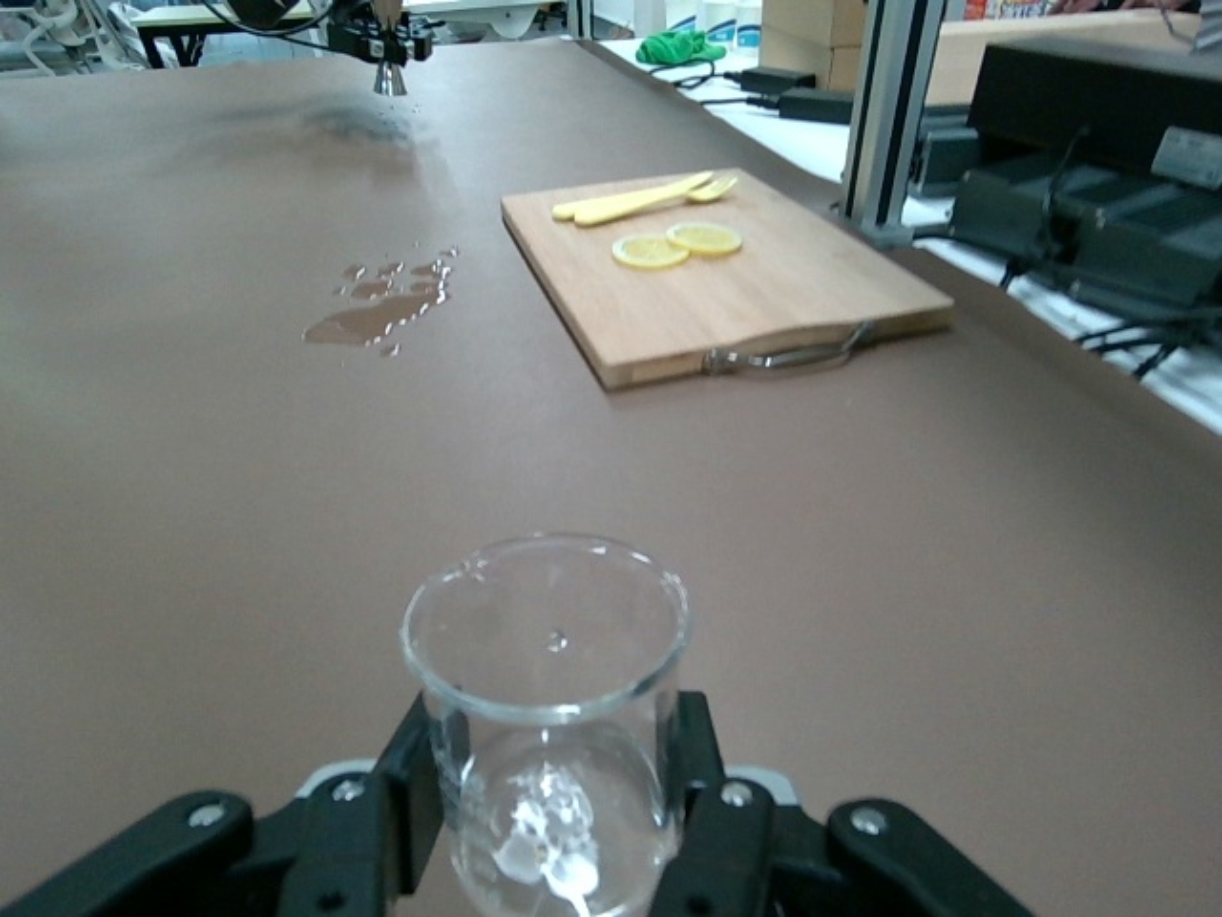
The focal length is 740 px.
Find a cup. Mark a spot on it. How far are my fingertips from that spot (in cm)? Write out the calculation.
Where the fingertips would meet: at (567, 731), depth: about 16.4 cm
Cup: at (545, 644), depth: about 15.5 cm
Forward = object depth - fingertip depth = 15.5 - 16.4 = -0.9 cm
Right of the fingertips: about -0.4 cm
Down from the fingertips: about -2.1 cm
Total distance = sqrt(forward^2 + right^2 + down^2) = sqrt((-0.9)^2 + (-0.4)^2 + (-2.1)^2) = 2.3 cm
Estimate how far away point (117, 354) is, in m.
0.49
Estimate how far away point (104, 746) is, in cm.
25.4
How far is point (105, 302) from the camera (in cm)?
55.3
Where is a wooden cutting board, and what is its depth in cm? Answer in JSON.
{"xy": [799, 285], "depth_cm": 49.8}
